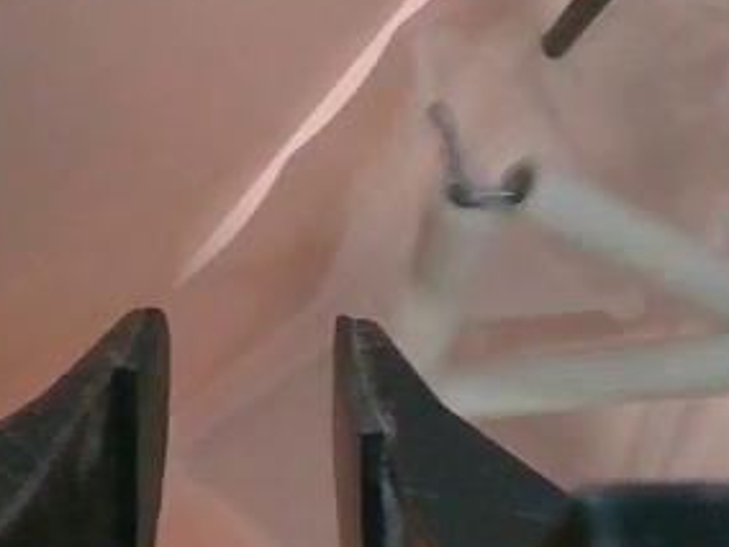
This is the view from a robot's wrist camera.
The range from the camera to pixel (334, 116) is 20.6 centimetres.
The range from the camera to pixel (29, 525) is 8.1 centimetres.
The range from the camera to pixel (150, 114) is 15.2 centimetres.
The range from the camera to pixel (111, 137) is 14.9 centimetres.
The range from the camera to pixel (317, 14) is 17.1 centimetres.
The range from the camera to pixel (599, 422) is 23.3 centimetres.
